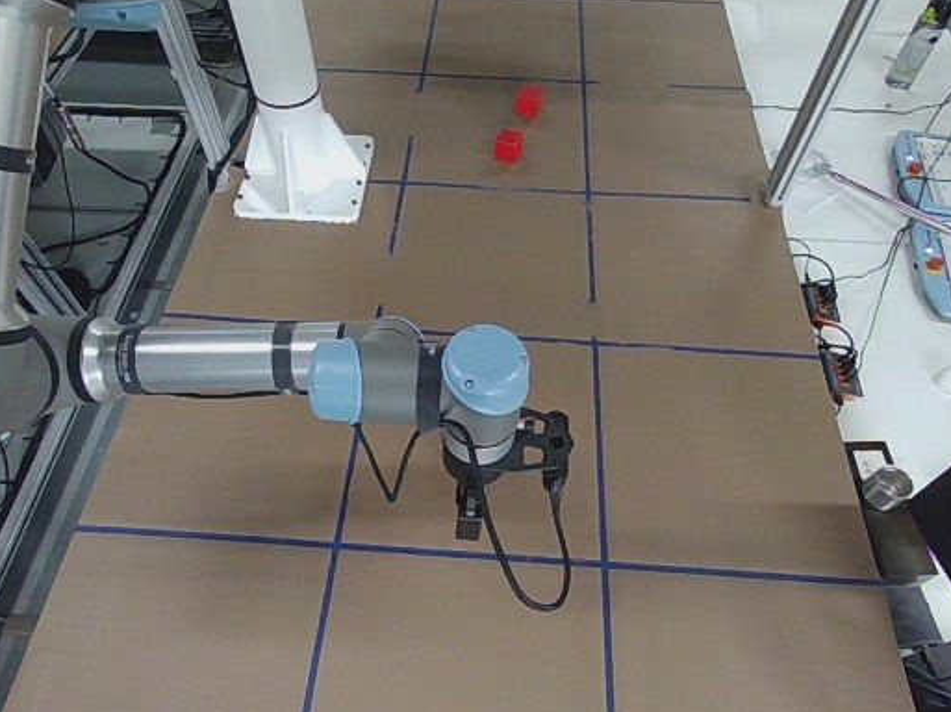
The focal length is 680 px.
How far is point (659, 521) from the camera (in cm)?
104.8
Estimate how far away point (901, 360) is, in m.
1.35
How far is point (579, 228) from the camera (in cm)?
140.2
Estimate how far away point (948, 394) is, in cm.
129.8
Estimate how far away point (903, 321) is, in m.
1.40
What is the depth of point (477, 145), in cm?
155.9
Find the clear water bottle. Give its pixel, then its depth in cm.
(918, 47), 178.2 cm
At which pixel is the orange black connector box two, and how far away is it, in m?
(838, 360), 1.295 m
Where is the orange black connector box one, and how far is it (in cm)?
(820, 295), 138.5 cm
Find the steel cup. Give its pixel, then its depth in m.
(887, 488), 1.089 m
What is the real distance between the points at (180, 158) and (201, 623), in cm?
211.9
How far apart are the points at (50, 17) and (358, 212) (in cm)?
86.8
